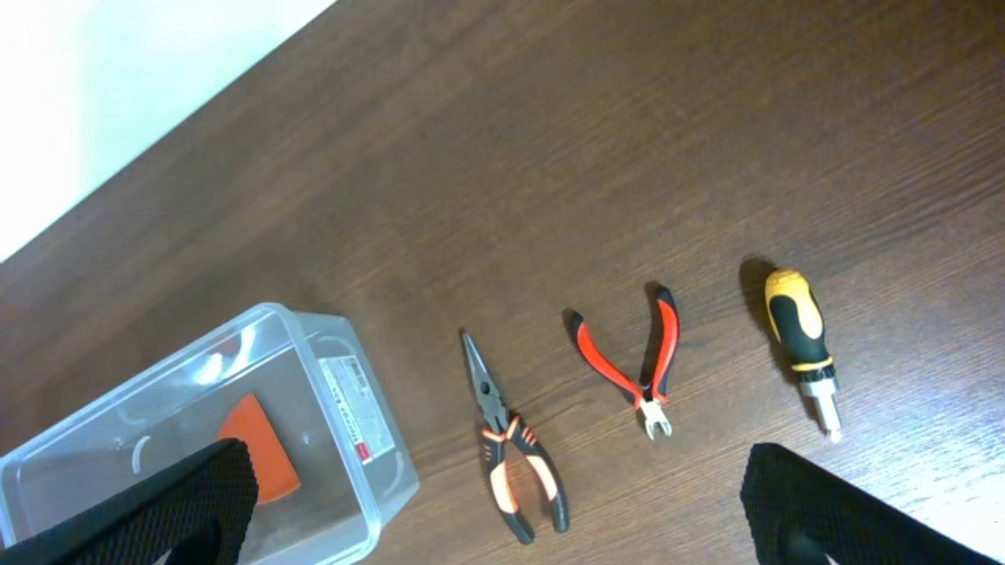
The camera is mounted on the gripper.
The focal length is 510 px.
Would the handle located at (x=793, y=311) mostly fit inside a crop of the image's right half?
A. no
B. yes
B
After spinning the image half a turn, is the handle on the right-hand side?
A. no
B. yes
A
